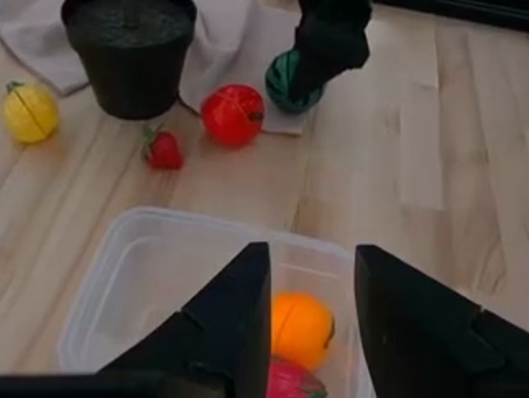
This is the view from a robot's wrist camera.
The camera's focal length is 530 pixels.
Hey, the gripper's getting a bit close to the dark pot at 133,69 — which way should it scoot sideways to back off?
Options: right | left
right
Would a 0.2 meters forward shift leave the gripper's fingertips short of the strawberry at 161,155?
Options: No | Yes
Yes
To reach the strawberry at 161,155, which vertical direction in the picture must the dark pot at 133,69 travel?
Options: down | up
down
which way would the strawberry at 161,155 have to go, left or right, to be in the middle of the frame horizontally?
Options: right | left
right
